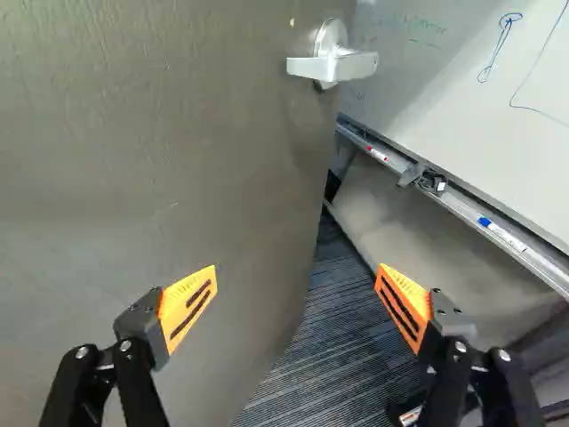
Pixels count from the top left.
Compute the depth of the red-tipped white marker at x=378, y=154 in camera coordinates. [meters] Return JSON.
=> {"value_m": 0.885}
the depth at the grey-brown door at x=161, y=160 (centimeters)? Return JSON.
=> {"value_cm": 18.0}
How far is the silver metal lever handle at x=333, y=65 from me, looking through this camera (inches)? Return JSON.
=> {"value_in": 9.4}
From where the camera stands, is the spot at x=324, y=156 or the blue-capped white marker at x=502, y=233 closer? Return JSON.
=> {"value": "spot at x=324, y=156"}
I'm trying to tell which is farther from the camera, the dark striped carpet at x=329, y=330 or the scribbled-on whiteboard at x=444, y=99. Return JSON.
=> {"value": "dark striped carpet"}
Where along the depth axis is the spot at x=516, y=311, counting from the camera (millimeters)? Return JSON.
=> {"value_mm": 655}
